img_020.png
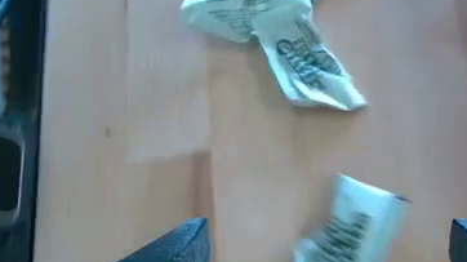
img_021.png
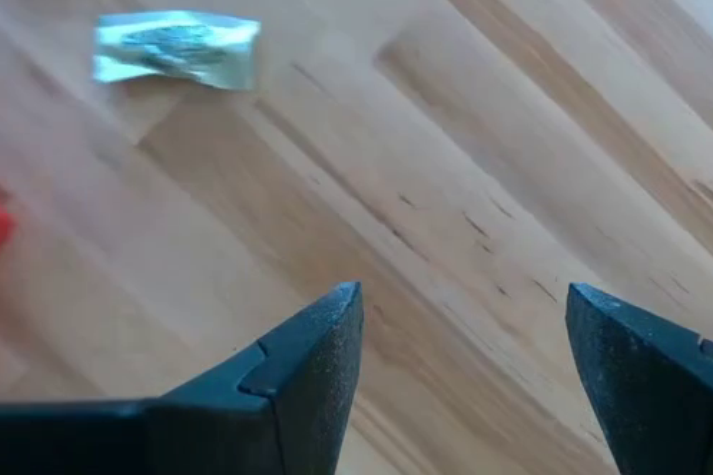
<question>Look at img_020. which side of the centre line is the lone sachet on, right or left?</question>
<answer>Right</answer>
